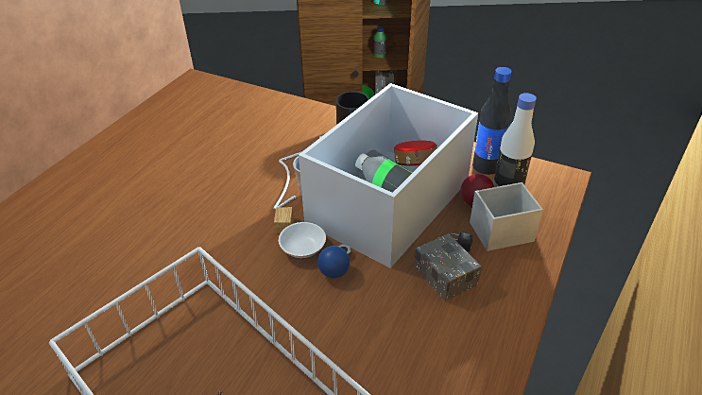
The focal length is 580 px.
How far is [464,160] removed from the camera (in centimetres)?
115.8

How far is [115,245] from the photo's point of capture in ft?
3.60

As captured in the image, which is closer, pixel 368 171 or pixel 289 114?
pixel 368 171

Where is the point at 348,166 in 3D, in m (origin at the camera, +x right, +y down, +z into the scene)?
(-0.006, -0.063, 1.178)

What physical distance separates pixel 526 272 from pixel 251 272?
491 millimetres

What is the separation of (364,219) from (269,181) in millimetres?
305

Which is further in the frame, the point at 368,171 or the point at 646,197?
the point at 646,197

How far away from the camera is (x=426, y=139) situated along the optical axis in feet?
4.01

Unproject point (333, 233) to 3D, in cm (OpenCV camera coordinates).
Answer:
(-3.2, 6.9, 109.5)

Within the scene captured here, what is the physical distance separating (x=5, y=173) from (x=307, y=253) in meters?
0.67

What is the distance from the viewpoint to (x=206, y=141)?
4.436 ft

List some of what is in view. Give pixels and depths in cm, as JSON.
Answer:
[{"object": "box", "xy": [447, 266], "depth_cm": 98.3}, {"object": "ball", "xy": [333, 262], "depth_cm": 99.4}, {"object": "charger", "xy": [464, 240], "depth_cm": 106.1}, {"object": "bottle", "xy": [493, 124], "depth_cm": 116.3}]

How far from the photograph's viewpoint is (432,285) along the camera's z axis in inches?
39.84

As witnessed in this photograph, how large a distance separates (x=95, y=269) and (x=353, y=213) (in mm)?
485

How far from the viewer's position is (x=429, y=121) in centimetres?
119.2

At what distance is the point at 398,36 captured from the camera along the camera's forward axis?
2583 mm

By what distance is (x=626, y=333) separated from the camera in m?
1.14
